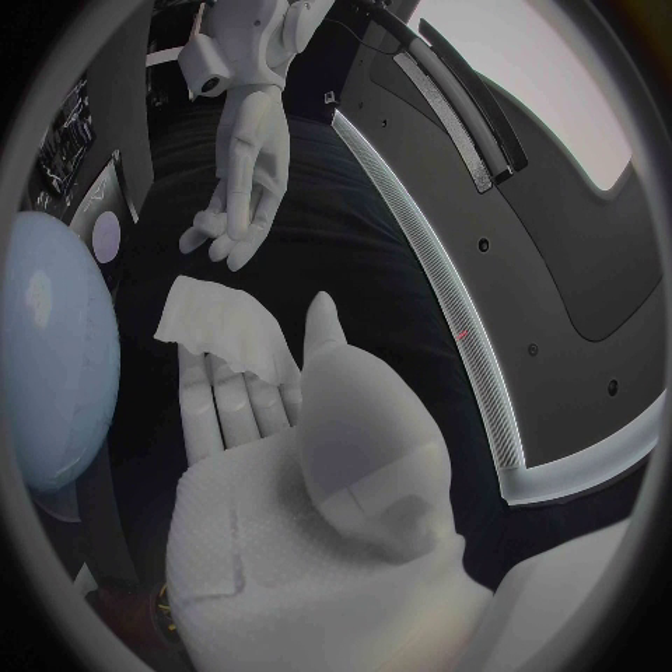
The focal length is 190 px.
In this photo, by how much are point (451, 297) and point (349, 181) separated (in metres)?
1.155

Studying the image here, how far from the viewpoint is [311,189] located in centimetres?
118.0

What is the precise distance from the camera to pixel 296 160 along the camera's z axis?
1.286 meters

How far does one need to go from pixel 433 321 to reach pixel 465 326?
0.834 ft

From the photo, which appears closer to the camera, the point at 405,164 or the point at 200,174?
the point at 200,174

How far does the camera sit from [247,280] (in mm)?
716

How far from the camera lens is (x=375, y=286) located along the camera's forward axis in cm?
103.2

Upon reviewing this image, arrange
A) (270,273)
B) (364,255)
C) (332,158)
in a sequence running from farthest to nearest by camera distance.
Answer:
(332,158) → (364,255) → (270,273)

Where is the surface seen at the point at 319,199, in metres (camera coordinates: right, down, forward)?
(-0.077, -0.754, 1.167)

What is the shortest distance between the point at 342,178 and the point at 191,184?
1.184 metres

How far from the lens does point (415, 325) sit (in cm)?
104.5

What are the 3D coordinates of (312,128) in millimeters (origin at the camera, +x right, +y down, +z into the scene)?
(-221, -2030, 1750)

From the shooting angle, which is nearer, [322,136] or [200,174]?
[200,174]

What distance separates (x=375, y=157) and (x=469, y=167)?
171.3 cm

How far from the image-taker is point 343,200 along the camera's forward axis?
1274mm

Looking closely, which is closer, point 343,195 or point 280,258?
point 280,258

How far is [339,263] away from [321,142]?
153.1 cm

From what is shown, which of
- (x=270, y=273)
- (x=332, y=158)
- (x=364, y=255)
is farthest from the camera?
(x=332, y=158)

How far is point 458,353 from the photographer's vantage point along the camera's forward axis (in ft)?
3.661

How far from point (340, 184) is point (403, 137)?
27.28 inches

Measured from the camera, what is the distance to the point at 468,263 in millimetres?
1081

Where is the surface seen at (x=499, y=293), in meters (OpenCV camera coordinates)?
(1.098, -0.223, 0.925)

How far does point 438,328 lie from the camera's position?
1123mm
